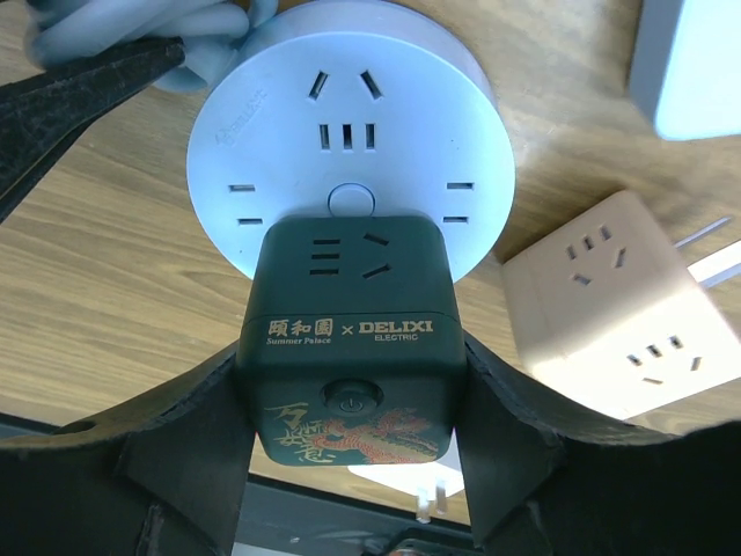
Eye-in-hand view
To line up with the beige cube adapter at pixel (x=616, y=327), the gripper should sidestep right.
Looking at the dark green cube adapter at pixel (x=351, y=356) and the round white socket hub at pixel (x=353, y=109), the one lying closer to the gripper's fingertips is the dark green cube adapter.
